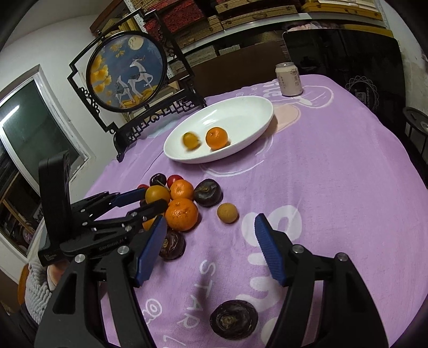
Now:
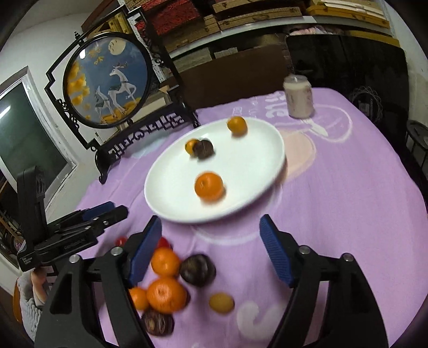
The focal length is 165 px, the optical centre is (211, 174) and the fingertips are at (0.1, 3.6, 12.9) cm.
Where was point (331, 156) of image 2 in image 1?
[313, 116]
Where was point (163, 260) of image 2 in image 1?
[180, 186]
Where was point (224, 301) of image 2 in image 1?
[231, 209]
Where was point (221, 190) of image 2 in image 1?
[226, 141]
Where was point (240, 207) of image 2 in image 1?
[240, 147]
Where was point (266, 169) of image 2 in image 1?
[260, 125]
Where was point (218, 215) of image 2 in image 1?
[223, 154]
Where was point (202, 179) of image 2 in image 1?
[211, 132]
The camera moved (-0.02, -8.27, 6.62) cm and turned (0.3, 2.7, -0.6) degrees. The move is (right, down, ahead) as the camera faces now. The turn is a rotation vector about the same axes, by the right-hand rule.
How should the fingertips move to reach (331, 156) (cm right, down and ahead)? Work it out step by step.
Same point in image 1: (313, 116)
Lens distortion: too large to triangulate
Depth ≈ 21.1 cm
Right of the camera ≈ 19.1 cm
Down from the camera ≈ -3.0 cm
Offset = (right, down, depth) − fingertips = (19.1, -3.0, 21.1) − (0.1, 3.6, 12.9) = (19.0, -6.6, 8.2) cm
Between the fingers? no
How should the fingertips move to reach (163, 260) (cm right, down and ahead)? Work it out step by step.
Same point in image 1: (180, 186)
Lens distortion: too large to triangulate
Depth ≈ 17.0 cm
Right of the camera ≈ -5.7 cm
Down from the camera ≈ 10.1 cm
Offset = (right, down, depth) − fingertips = (-5.7, 10.1, 17.0) − (0.1, 3.6, 12.9) = (-5.8, 6.5, 4.1) cm
Between the fingers? no
